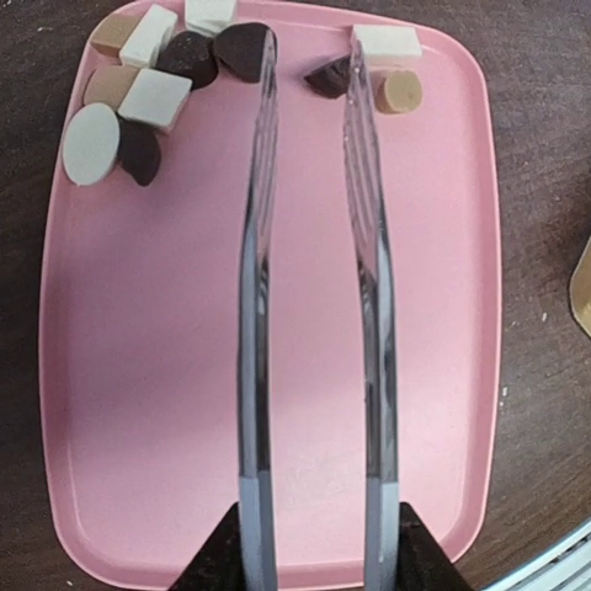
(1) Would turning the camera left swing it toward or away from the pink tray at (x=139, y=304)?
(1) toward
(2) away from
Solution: 1
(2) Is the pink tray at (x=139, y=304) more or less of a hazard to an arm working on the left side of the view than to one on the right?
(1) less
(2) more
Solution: 2
